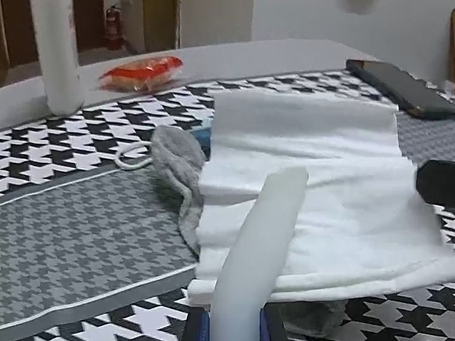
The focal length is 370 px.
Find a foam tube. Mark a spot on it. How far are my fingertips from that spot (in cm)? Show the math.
Where the fingertips would meet: pixel (231, 317), depth ≈ 13.1 cm
Foam tube: pixel (254, 263), depth ≈ 13.6 cm
Ahead = object depth - fingertip depth = 13.6 - 13.1 = 0.5 cm
Right of the fingertips ≈ 0.8 cm
Down from the fingertips ≈ -1.9 cm
Distance = sqrt(ahead^2 + right^2 + down^2) = sqrt(0.5^2 + 0.8^2 + (-1.9)^2) = 2.1 cm
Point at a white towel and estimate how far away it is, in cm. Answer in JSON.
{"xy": [367, 236], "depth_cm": 16.0}
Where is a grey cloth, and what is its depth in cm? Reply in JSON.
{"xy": [177, 152], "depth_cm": 21.4}
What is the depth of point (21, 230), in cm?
19.6
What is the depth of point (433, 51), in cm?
175.0
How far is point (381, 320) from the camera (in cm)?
15.8
